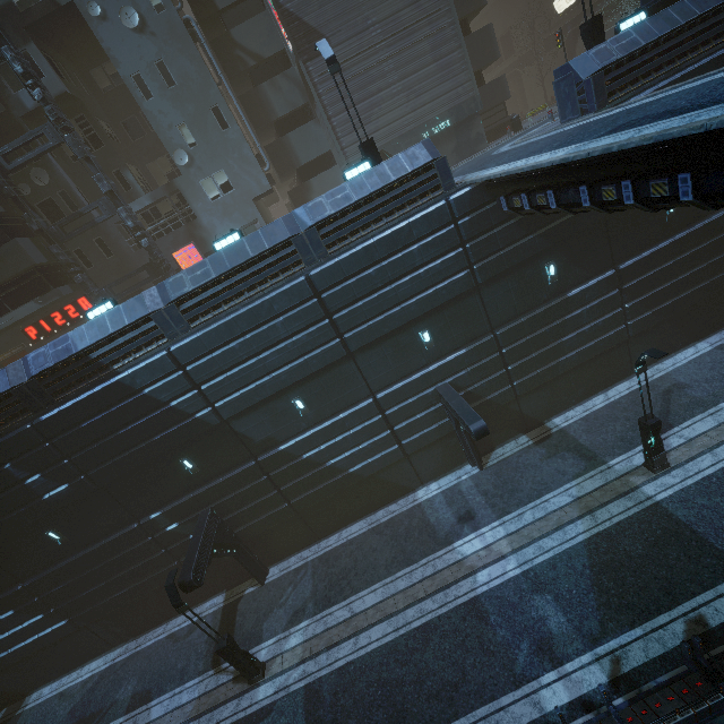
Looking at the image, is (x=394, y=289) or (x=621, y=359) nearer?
(x=394, y=289)

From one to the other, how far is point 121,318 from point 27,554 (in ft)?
38.8

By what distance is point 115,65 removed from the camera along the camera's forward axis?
65.9 ft

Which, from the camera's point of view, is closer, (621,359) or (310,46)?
(621,359)

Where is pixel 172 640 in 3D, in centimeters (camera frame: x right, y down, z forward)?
(-913, 1343, 1744)

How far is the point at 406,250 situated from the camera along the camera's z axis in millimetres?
13953

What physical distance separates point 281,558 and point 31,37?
3045 cm

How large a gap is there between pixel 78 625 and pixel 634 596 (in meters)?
23.6

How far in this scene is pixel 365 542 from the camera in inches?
674

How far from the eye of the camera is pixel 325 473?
16891mm

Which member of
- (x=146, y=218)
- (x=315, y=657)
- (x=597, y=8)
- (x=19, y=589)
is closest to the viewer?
(x=315, y=657)

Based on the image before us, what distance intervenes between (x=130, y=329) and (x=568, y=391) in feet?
64.5

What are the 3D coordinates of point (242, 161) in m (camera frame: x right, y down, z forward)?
(-7.49, -12.60, 22.72)

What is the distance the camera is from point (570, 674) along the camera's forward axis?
10211 millimetres

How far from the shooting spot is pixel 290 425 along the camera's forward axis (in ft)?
52.3

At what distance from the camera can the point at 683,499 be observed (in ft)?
41.3

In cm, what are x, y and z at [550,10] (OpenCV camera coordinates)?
(1894, -3533, 3641)

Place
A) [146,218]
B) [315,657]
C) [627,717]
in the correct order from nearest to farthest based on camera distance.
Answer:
[627,717]
[315,657]
[146,218]

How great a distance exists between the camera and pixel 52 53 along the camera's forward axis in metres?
20.9

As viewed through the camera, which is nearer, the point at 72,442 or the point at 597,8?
the point at 72,442

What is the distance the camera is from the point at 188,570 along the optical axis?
13500 millimetres

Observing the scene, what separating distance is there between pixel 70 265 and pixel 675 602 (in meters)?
31.7

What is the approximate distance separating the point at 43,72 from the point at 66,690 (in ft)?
105
